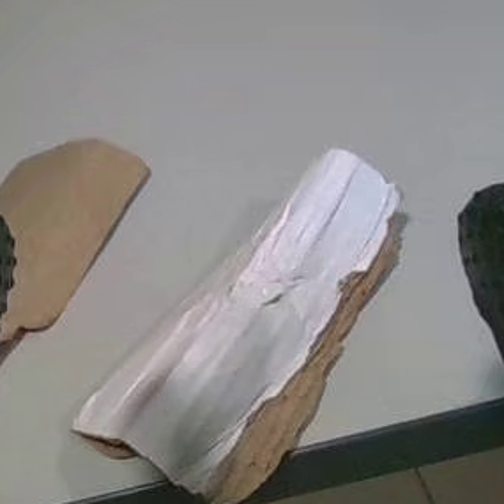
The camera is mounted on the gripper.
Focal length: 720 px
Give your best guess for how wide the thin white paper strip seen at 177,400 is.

The thin white paper strip seen at 177,400 is approximately 31 mm in width.

